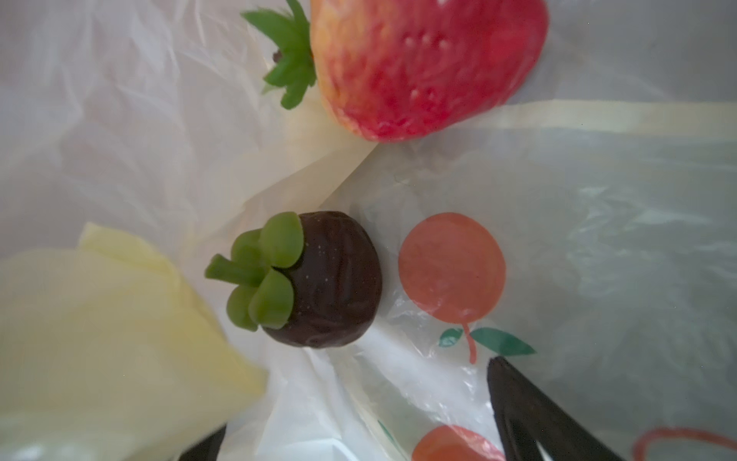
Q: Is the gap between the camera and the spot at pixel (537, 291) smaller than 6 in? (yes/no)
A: Yes
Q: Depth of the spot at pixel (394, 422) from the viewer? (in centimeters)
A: 12.7
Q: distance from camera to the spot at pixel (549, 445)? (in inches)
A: 2.5
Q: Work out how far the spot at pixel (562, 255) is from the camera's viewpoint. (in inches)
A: 3.4
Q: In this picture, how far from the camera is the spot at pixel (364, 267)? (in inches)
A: 4.3
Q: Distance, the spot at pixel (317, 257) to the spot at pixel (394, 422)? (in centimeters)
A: 9.1
